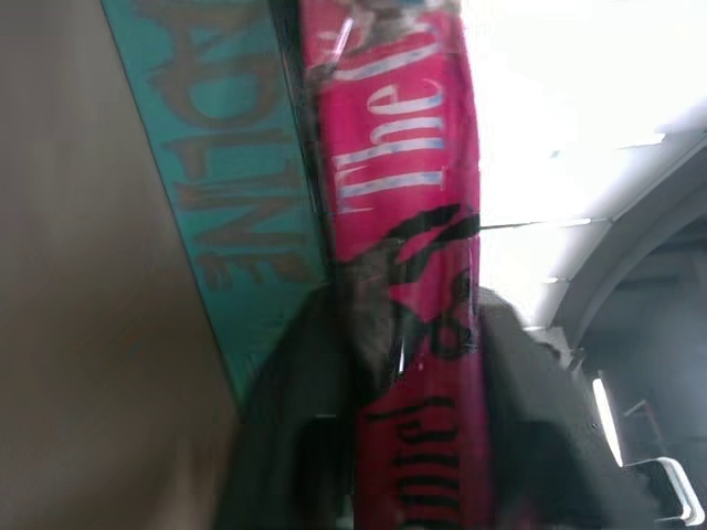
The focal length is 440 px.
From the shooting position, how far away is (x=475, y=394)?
65mm

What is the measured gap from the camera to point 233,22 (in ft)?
0.29

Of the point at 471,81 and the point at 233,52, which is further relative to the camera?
the point at 233,52

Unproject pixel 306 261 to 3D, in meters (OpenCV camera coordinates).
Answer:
(-0.010, -0.001, 0.093)

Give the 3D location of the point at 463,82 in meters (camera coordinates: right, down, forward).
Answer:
(0.017, -0.029, 0.067)

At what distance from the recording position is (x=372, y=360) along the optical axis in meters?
0.07

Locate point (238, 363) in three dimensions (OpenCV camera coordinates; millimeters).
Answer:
(-27, 23, 104)

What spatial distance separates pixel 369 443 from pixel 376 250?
0.101 feet

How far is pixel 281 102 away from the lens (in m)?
0.09

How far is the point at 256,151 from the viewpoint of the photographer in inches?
3.90

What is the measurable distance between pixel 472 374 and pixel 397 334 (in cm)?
1.3

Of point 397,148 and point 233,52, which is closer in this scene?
point 397,148

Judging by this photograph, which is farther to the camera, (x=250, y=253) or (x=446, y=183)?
(x=250, y=253)

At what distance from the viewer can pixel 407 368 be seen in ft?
0.22

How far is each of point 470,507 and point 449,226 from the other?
0.141ft

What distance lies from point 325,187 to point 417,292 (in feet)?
0.07

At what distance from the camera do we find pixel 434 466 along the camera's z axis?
6.6 cm

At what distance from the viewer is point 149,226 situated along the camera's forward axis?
9.4 cm

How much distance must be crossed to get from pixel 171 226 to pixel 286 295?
3.3 centimetres

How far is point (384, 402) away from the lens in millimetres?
67
